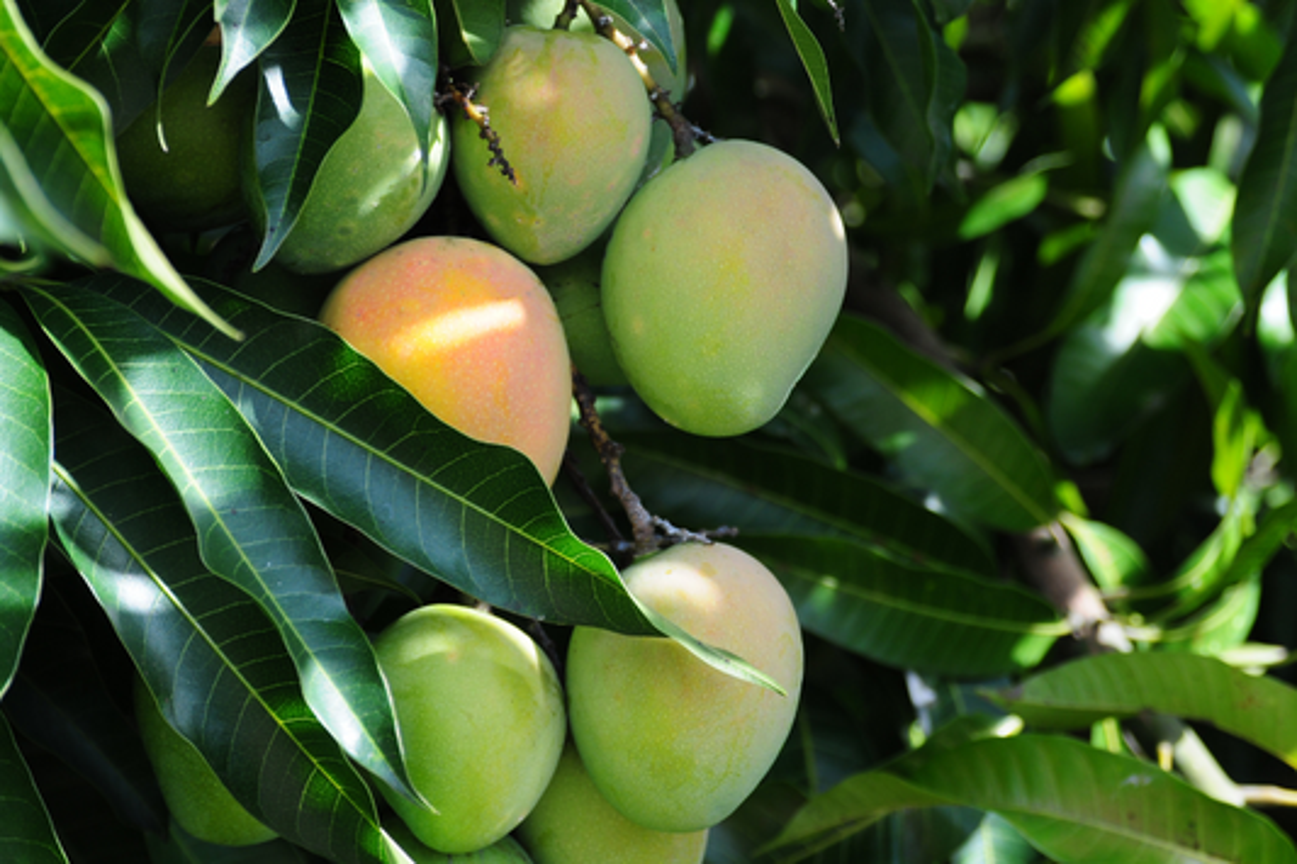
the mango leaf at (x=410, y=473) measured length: 238 mm
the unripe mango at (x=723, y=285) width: 79 mm
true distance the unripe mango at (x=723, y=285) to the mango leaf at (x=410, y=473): 121 mm
